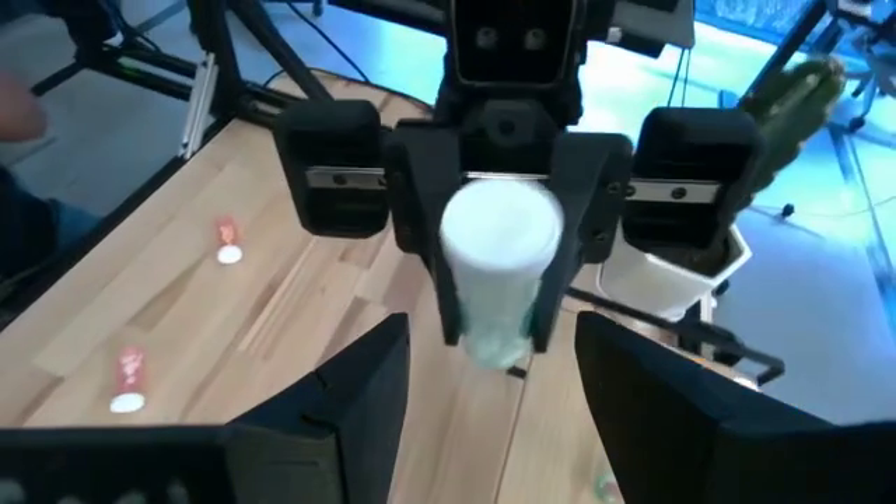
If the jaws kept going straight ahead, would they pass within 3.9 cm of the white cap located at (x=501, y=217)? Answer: yes
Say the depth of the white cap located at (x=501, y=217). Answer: roughly 10.0 cm
